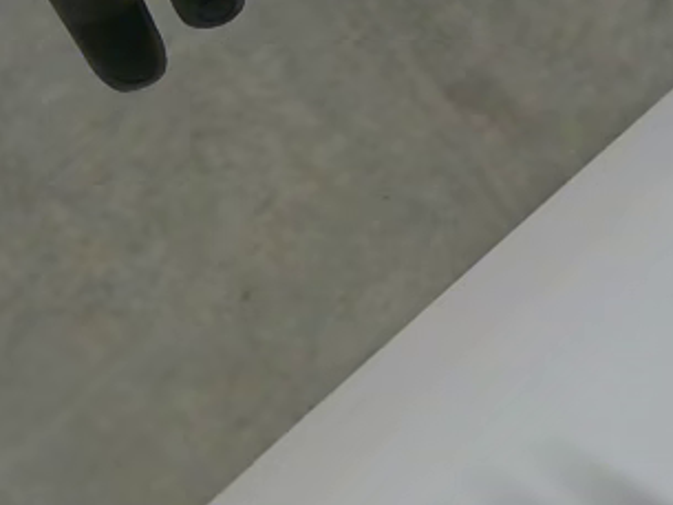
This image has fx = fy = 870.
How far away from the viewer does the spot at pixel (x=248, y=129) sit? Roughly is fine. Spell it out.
sixty-six centimetres
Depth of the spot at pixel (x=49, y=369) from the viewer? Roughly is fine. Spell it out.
sixty-four centimetres
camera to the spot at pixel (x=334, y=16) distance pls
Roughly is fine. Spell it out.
sixty-six centimetres
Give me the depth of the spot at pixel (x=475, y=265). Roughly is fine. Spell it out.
sixty-nine centimetres
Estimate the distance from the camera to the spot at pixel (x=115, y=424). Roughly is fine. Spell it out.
sixty-five centimetres
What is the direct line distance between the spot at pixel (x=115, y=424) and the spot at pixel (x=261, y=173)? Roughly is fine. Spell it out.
twenty-one centimetres
